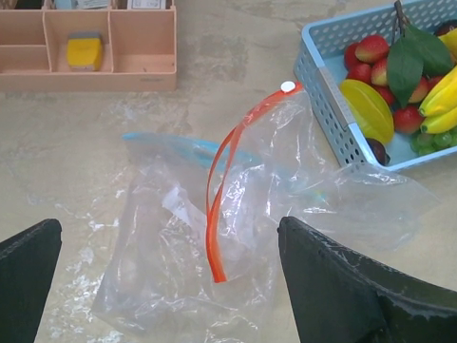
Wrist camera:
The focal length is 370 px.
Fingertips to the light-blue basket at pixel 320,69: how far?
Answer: 35.9 centimeters
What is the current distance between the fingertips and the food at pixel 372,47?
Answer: 44.1 centimeters
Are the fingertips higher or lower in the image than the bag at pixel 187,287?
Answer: higher
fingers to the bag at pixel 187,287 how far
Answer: 28.0 centimeters
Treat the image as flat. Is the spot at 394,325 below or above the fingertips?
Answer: below
